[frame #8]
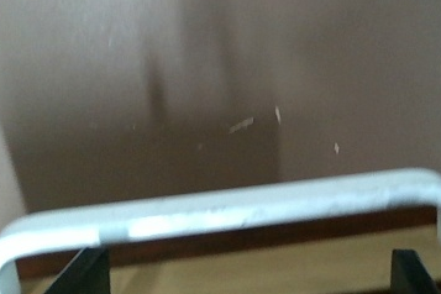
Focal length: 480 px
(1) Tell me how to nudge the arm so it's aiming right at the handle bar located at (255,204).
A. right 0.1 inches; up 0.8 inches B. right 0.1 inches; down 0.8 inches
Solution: A
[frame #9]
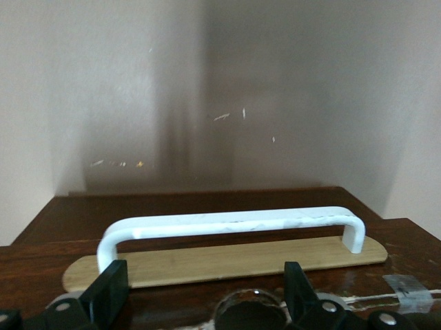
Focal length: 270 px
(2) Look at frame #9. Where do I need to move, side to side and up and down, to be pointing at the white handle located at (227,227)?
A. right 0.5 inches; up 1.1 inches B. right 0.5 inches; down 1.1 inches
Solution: A
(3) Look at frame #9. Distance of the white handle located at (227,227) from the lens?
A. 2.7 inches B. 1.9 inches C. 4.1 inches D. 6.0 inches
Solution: D
